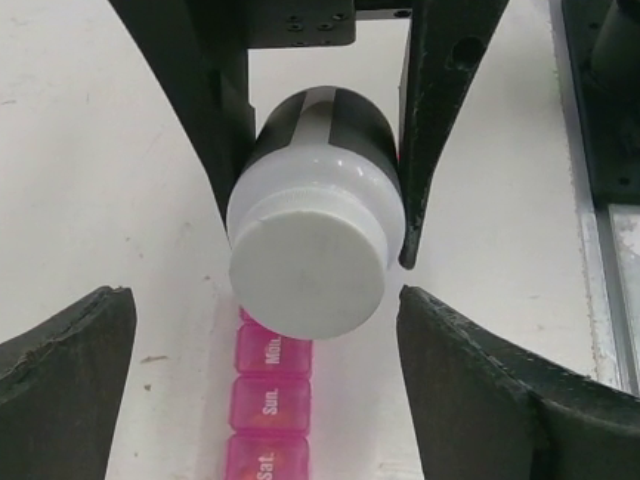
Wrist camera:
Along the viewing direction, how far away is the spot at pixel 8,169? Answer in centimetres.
40.0 cm
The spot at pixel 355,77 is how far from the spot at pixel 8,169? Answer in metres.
0.262 m
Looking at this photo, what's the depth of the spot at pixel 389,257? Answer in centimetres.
16.1 cm
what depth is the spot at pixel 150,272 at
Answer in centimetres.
34.9 cm
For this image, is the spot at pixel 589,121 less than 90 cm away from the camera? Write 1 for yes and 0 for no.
1
